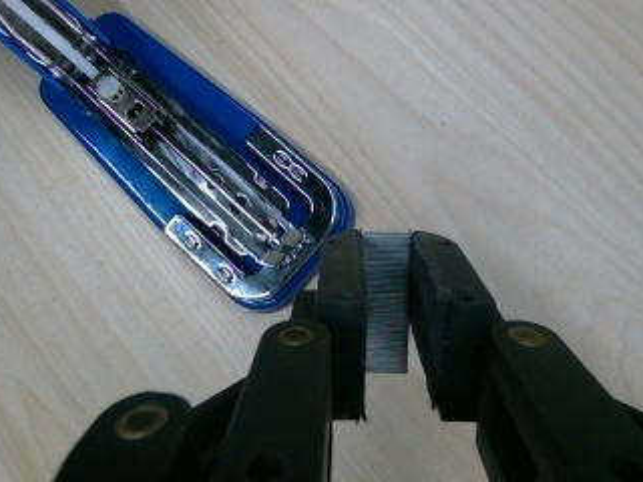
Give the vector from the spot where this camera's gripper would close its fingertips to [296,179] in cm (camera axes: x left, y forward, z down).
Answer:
(2.5, 4.3, -2.8)

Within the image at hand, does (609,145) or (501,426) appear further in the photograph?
(609,145)

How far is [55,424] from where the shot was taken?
0.577 feet

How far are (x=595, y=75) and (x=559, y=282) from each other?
82 mm

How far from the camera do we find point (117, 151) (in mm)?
166

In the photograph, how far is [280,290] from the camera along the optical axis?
15.5cm

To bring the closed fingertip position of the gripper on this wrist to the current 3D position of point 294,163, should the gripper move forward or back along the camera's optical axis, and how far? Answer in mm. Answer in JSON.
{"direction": "forward", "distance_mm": 45}

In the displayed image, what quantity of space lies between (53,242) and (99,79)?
0.241 feet

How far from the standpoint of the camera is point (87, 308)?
17.9cm

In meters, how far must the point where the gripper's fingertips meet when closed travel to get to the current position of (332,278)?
0.033

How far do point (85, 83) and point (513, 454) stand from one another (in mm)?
165

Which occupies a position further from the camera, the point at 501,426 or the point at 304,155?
the point at 304,155

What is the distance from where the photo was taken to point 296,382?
6.0cm

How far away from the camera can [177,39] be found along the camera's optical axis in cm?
18.6

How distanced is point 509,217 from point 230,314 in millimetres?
112

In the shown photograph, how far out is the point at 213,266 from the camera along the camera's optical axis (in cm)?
15.7

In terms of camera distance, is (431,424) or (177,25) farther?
(177,25)

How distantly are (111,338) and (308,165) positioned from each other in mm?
103

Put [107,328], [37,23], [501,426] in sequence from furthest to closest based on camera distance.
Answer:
[107,328] > [37,23] > [501,426]

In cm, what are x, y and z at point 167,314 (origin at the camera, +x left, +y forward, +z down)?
(6.0, 17.4, 2.9)

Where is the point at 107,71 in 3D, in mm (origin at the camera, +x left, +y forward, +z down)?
(72, 151, -57)

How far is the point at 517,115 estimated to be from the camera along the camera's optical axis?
164 mm

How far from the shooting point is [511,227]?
16.0 centimetres

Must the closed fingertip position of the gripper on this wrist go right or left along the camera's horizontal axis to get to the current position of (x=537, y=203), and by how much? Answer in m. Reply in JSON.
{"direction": "right", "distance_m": 0.065}

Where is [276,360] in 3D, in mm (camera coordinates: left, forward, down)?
(7, 65, 18)

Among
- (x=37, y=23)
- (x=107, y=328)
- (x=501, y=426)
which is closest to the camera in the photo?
(x=501, y=426)

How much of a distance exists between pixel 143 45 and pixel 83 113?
0.117ft
